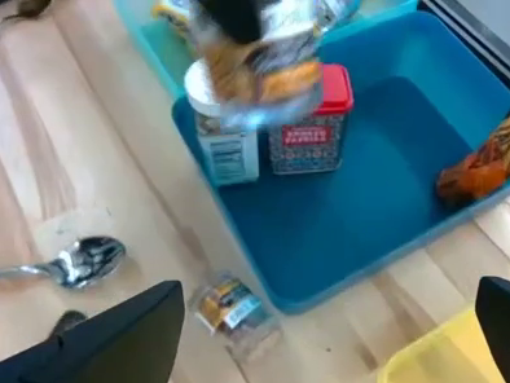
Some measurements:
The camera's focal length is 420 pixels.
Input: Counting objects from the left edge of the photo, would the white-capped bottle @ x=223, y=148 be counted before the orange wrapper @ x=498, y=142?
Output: Yes
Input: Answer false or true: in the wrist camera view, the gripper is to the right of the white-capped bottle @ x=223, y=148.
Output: True
